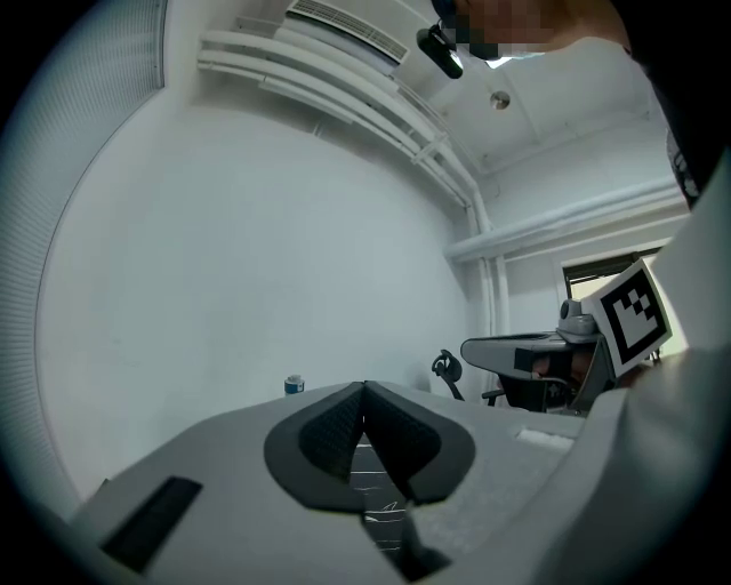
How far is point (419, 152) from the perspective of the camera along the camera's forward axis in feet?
4.334

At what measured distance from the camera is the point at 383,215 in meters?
1.391

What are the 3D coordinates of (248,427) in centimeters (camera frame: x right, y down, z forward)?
(-4.3, 5.1, 4.7)

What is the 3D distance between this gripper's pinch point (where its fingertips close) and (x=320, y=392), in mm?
40

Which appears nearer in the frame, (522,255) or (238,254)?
(238,254)

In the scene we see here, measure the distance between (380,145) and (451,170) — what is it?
849 millimetres

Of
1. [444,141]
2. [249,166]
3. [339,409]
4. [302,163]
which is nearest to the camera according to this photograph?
[339,409]

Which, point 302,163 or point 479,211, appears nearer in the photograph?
point 302,163

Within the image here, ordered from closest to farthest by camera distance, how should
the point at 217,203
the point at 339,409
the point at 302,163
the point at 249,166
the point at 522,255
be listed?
the point at 339,409, the point at 217,203, the point at 249,166, the point at 302,163, the point at 522,255

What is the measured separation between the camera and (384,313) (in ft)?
4.020

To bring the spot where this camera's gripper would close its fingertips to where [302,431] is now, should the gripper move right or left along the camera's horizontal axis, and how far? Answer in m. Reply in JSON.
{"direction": "left", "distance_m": 0.031}

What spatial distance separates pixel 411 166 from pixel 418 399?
2.510 meters

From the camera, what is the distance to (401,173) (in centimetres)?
169.5

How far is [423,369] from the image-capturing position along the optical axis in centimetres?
137.0

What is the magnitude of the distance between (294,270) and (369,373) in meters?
0.794

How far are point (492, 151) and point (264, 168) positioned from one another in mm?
2658

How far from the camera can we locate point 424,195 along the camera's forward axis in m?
1.867

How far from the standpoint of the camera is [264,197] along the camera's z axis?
33.73 inches

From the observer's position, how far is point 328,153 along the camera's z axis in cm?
116.8

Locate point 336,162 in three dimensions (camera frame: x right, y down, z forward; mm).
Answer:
(-224, -1055, 1200)

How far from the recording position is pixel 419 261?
1571mm

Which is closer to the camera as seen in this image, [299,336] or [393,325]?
[299,336]

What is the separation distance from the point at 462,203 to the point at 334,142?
5.408 feet

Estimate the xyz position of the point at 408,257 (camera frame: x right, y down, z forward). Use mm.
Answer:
(390, -308, 1479)

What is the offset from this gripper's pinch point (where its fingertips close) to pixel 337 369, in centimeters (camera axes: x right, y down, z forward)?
(-16.3, 39.9, 84.6)

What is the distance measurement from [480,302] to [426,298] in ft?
3.079

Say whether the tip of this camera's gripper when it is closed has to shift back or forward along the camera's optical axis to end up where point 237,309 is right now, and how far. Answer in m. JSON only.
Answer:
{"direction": "forward", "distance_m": 0.607}
